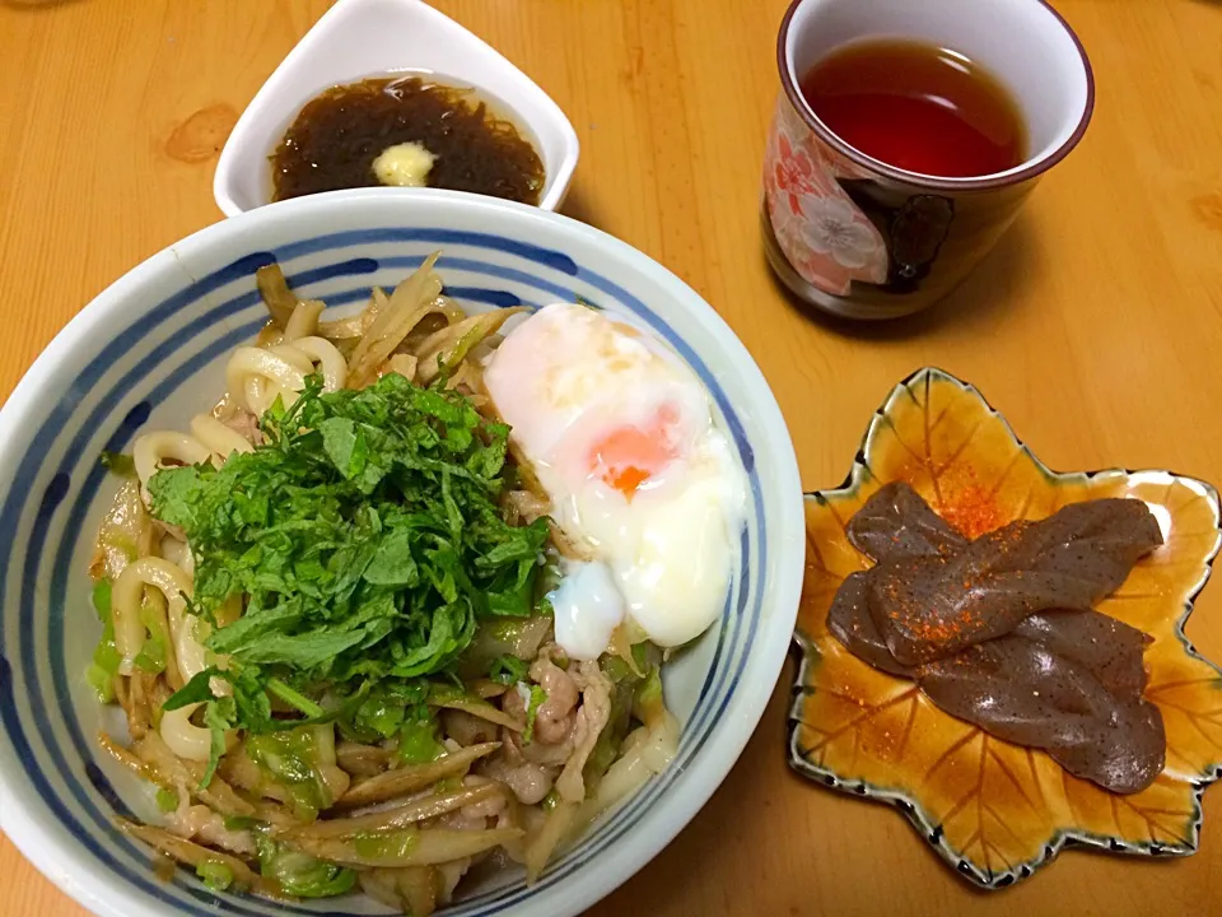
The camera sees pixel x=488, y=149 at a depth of 34 centimeters.
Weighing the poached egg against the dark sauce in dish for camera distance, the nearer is the poached egg.
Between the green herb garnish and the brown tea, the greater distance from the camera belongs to the brown tea.
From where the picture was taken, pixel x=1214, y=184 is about 37 centimeters away.
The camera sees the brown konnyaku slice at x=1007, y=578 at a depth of 30 centimeters.
